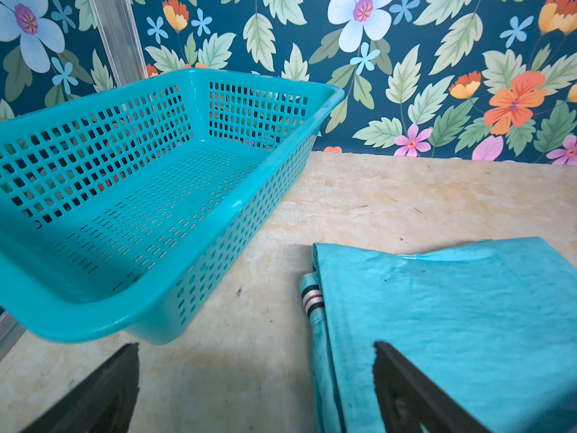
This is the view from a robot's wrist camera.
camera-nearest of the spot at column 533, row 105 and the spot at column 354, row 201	The spot at column 354, row 201
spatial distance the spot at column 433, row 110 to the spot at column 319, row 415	42.8 centimeters
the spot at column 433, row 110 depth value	40.8 centimeters
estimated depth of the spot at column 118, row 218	26.6 centimeters
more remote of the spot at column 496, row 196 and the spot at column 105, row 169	The spot at column 496, row 196
